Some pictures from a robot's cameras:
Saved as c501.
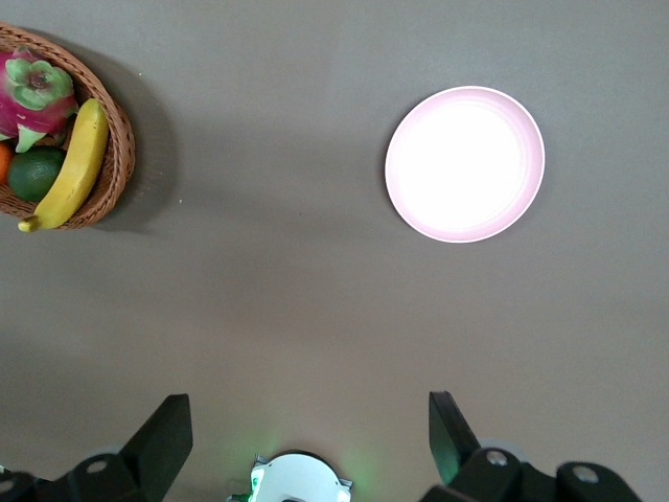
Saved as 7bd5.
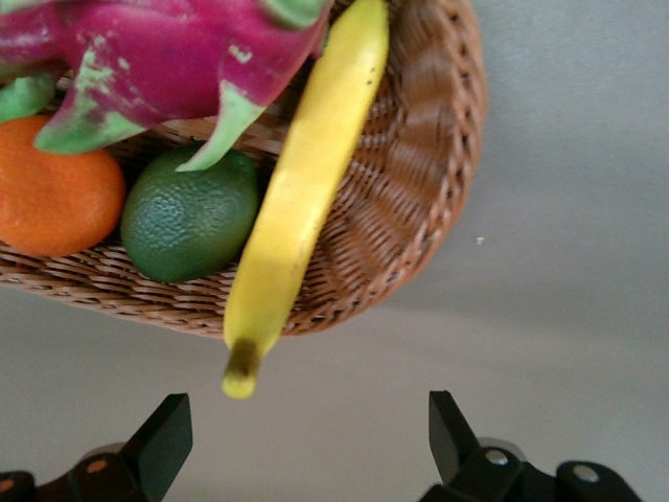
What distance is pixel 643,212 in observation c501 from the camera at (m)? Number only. 0.518
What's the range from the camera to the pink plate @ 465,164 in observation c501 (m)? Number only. 0.519
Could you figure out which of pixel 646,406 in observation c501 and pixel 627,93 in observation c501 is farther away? pixel 646,406 in observation c501
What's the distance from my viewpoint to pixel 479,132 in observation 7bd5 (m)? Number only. 0.187
